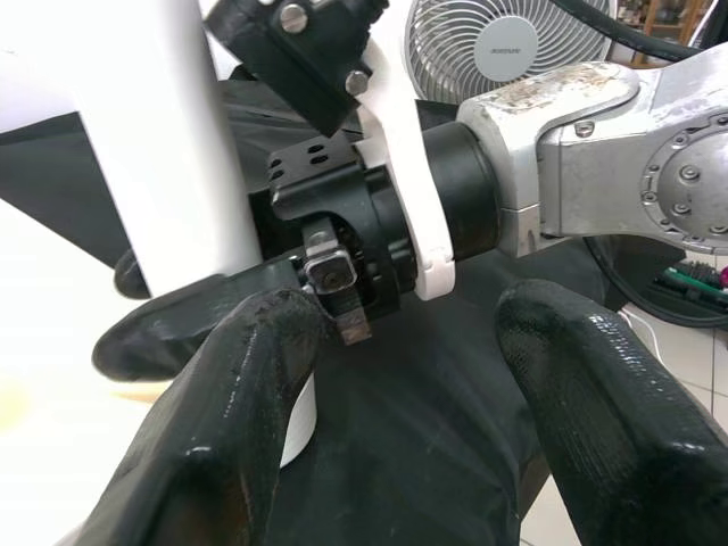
Q: Estimate how far from the lens the grey fan at x=501, y=50 is. Answer in millimeters.
A: 565 mm.
Q: Estimate how far from the lens pixel x=248, y=250 is. Answer in millimeters.
A: 145 mm.
Q: Estimate how far from the lens pixel x=325, y=458 is. Answer in millimeters.
A: 222 mm.
Q: Estimate how far from the lens pixel x=382, y=476 is. Answer in millimeters.
A: 217 mm.
Q: Estimate how far from the lens pixel x=388, y=106 is. Answer in millimeters.
A: 122 mm.
Q: Estimate how far from the lens pixel x=357, y=236 is. Answer in millimeters.
A: 135 mm.
Q: What's the camera's distance to pixel x=346, y=151, in millimeters?
A: 136 mm.
